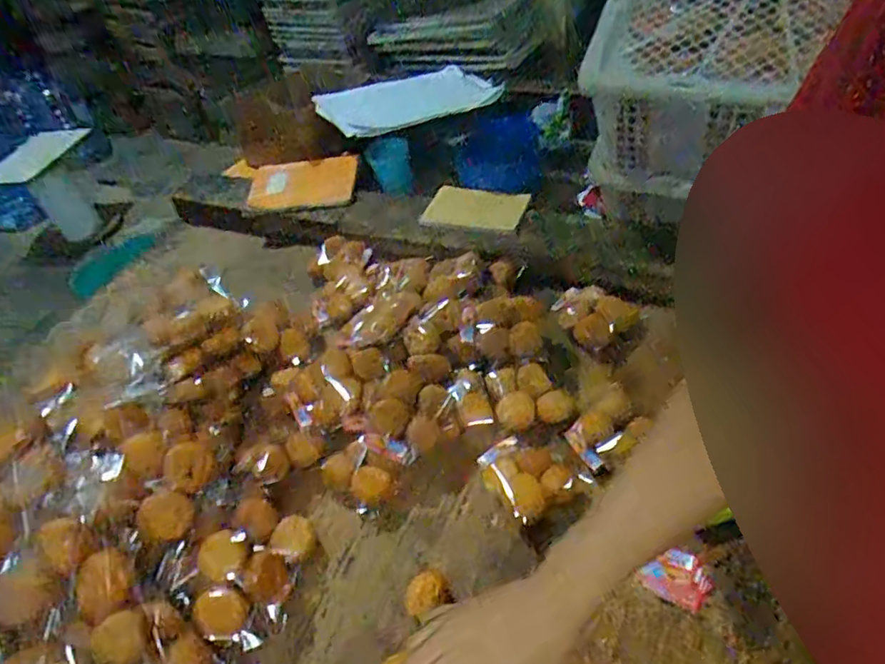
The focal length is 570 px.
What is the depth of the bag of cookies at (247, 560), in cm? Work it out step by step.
Edge pixels: (278, 511), (205, 638)
Real span ≈ 15.6 cm
Span in pixels = √((278 - 205)² + (638 - 511)²) = 146 px
Distance from the camera = focal length · real span / span in pixels = 570 · 15.6 / 146 = 60.9 cm
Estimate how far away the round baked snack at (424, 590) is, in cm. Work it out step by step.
Edge pixels: (405, 606), (447, 581)
Real span ≈ 5.2 cm
Span in pixels = √((447 - 405)² + (606 - 581)²) = 49 px
Distance from the camera = focal length · real span / span in pixels = 570 · 5.2 / 49 = 60.5 cm
